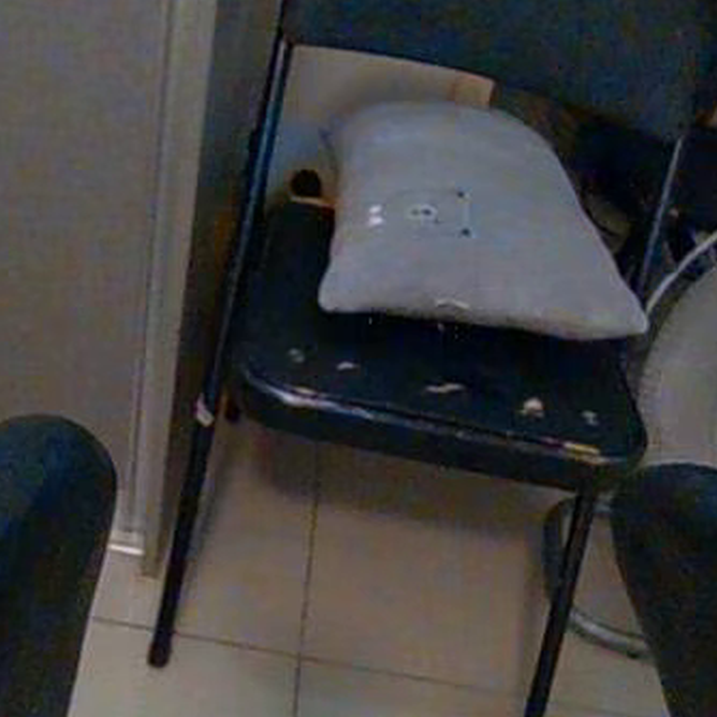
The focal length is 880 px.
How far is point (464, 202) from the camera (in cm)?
79.8
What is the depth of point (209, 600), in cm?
101.3
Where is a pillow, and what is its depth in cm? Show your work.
Location: (462, 226)
Edges: (337, 201), (595, 231)
Size in pixels = sqrt((595 - 337)**2 + (231 - 201)**2) = 260 px
Actual size ~ 24.4 cm
Distance from the camera = focal length * actual size / size in pixels = 880 * 24.4 / 260 = 82.6 cm
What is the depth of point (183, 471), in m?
1.00
